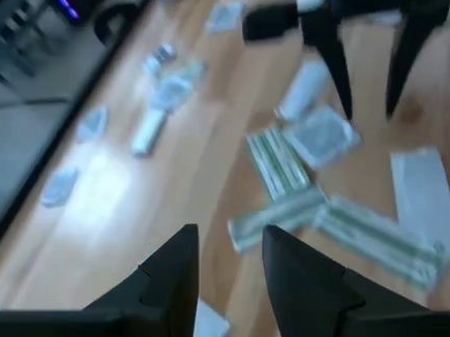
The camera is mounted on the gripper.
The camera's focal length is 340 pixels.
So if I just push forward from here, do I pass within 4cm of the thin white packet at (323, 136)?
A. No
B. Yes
A

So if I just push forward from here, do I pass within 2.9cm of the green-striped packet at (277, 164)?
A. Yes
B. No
B

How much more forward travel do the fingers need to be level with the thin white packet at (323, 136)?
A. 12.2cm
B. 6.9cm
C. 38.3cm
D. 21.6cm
D

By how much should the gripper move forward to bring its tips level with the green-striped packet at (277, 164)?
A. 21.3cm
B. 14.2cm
A

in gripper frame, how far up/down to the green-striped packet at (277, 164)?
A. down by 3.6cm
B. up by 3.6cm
A

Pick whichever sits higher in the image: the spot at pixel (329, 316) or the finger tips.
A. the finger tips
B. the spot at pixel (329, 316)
A

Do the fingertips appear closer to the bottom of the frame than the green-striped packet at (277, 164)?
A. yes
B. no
A

